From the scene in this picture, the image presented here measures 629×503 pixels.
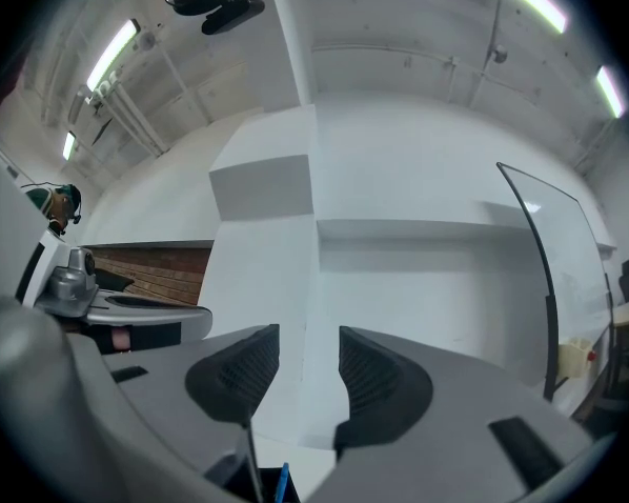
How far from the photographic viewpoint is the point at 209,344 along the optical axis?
0.209 feet

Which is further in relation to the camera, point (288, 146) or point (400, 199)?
point (400, 199)

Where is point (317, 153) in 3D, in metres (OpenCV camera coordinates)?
(0.012, -0.433, 0.631)

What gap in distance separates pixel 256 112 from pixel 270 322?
1931 millimetres

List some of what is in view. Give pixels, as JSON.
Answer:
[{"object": "blue stick", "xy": [280, 486]}]

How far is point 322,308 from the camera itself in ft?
1.951

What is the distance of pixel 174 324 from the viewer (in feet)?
0.277

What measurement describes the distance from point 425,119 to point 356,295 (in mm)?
1332

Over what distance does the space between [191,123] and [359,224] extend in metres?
2.455

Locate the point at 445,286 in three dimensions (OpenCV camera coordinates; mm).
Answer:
(540, 149, 544)

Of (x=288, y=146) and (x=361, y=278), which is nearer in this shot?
(x=288, y=146)

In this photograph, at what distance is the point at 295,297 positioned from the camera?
44.1 centimetres

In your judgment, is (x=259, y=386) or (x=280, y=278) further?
(x=280, y=278)

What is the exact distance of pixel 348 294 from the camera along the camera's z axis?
0.601m

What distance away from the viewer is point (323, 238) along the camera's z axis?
0.683 meters

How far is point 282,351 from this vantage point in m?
0.386

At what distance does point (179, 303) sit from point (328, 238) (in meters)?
0.873

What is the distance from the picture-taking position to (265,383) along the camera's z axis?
0.083 metres
